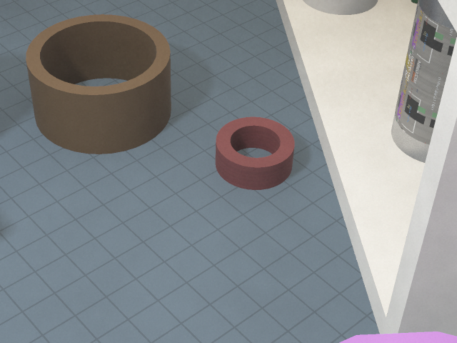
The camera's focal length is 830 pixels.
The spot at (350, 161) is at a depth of 52.3 cm.
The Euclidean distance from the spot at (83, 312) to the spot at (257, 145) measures 17.1 cm.
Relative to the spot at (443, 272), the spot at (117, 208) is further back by 12.5 cm.
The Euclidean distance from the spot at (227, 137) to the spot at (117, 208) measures 8.4 cm.
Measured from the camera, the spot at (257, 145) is 55.3 cm away.
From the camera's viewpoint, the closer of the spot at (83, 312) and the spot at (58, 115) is the spot at (83, 312).
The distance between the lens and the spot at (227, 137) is 53.3 cm.
